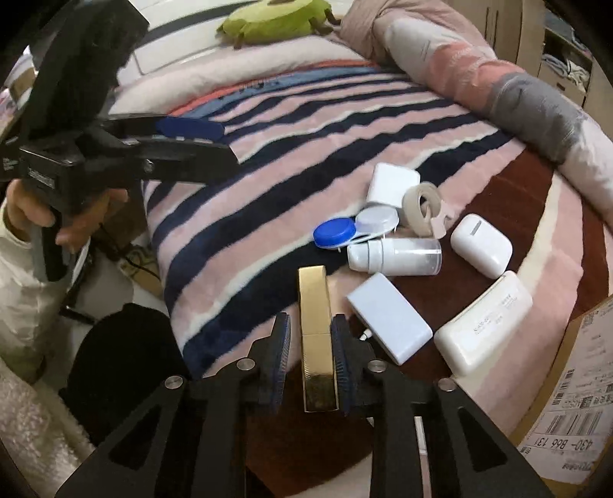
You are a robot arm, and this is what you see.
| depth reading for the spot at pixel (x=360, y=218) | 6.4 inches |
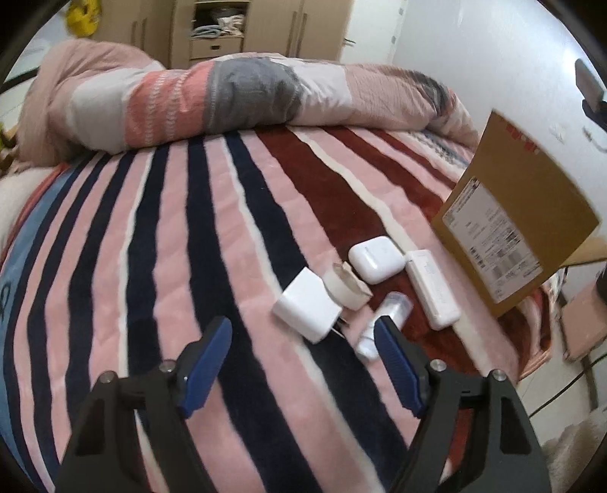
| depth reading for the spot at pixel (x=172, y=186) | 10.5 inches |
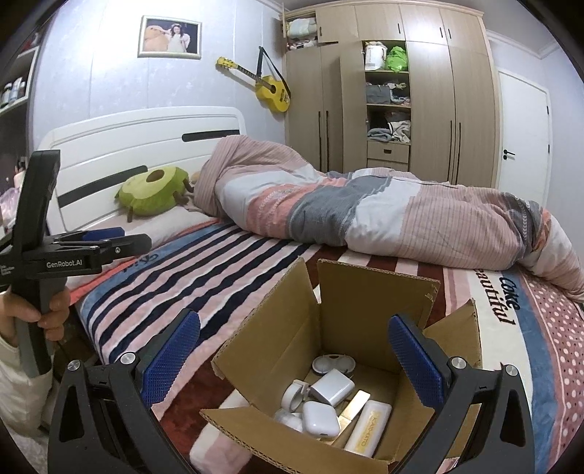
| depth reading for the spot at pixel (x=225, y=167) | 34.9 inches |
